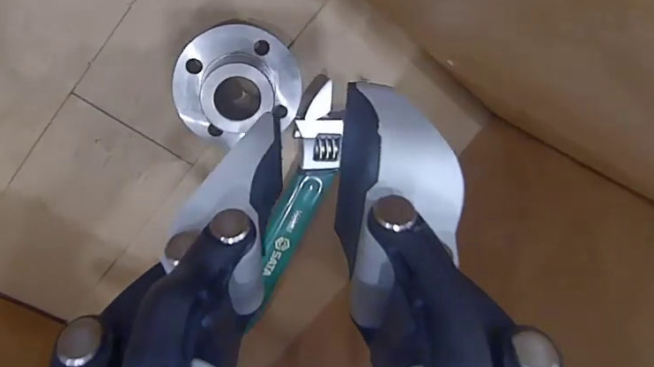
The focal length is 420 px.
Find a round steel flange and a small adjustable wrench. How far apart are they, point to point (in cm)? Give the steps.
Round steel flange: pixel (237, 90), depth ≈ 18.2 cm
Small adjustable wrench: pixel (298, 203), depth ≈ 20.5 cm
Difference in the image plane ≈ 5.9 cm
Depth difference = 20.5 − 18.2 = 2.3 cm
Straight-line distance = √(difference in the image plane² + depth difference²) = √(5.9² + 2.3²) = 6.3 cm
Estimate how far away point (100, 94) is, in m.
0.184
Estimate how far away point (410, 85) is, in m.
0.209
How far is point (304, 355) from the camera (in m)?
0.238
